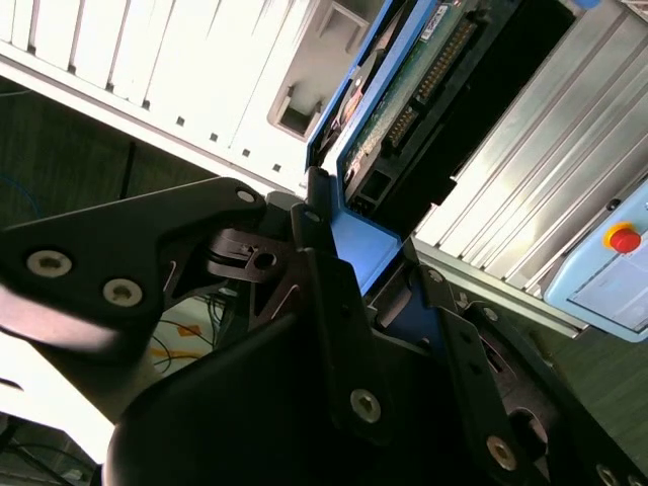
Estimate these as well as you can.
Q: How far away from the viewer does point [46, 234] sit (inches)? Answer in a sentence.
A: The estimated depth of point [46, 234] from the camera is 2.8in.
Q: Looking at this photo, what's the depth of point [189, 132] (inches)? Answer in a sentence.
A: The distance from the camera to point [189, 132] is 18.0in.
Q: Is point [278, 404] at less than 1.7in from the camera? True or false?
A: False
Q: Camera distance of point [111, 328] (inches)? Answer in a sentence.
A: Relative to the camera, point [111, 328] sits at a depth of 2.5in.
Q: Determine the distance from point [189, 132] to point [111, 328]. In inches, please. Answer in a sentence.
A: Between point [189, 132] and point [111, 328], the distance is 17.1in.
Q: What depth would a depth sensor at the camera report for point [109, 230] (inches)? Answer in a sentence.
A: Point [109, 230] sits 3.1in from the camera.
Q: What's the 3D distance point [241, 369] to point [109, 230] (inches)? Answer in a sentence.
A: Going straight from point [241, 369] to point [109, 230] covers 1.5in.
Q: How far is point [241, 369] from me, looking through this camera (inches)? Answer in a sentence.
A: The camera depth at point [241, 369] is 2.8in.
